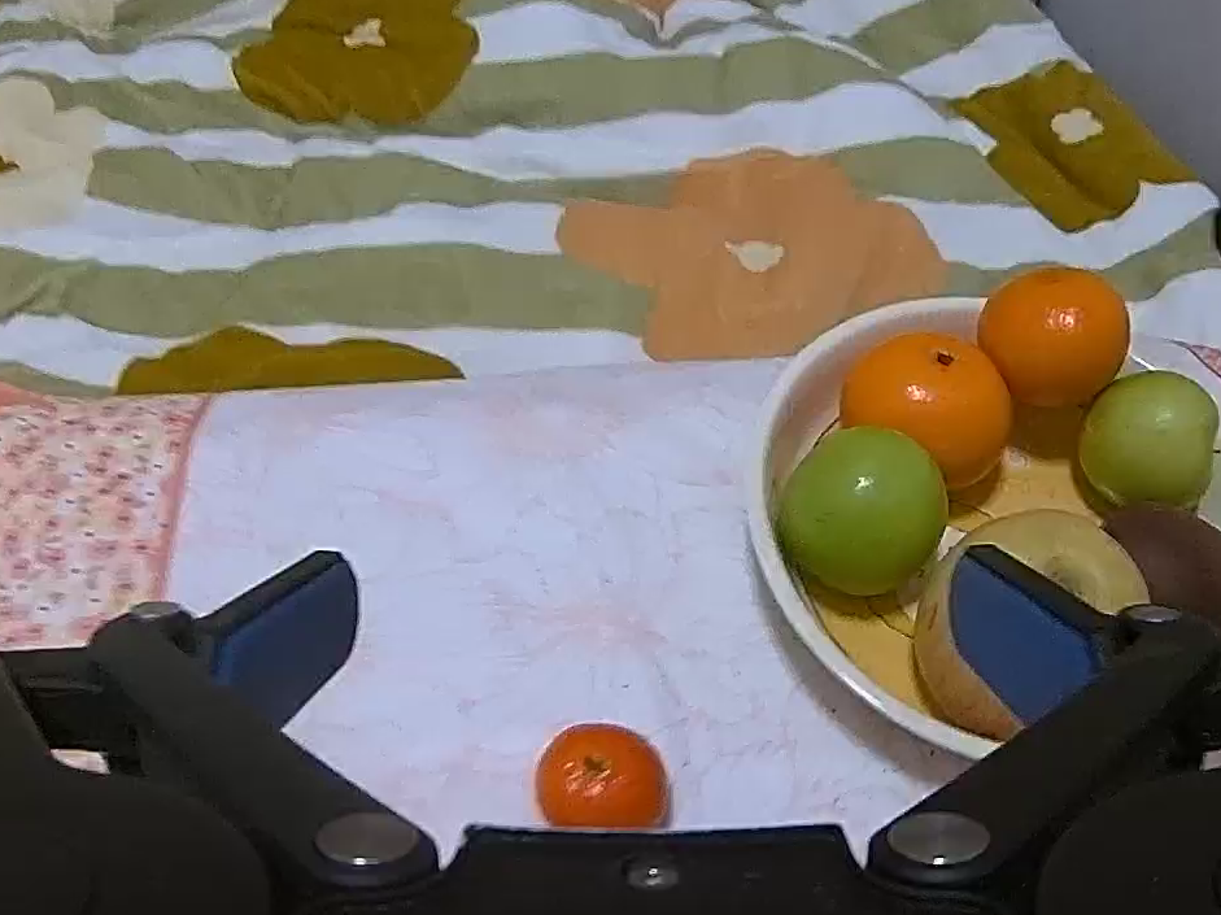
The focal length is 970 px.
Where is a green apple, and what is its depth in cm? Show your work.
Location: (866, 502)
Edges: (826, 585), (902, 434)
Span in the image = sqrt((902 - 826)**2 + (585 - 434)**2) = 169 px
Actual span ~ 5.3 cm
Depth = focal length * actual span / span in the image = 970 * 5.3 / 169 = 30.4 cm
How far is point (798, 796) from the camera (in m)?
0.268
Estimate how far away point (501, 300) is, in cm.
67.0
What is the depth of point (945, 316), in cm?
37.8
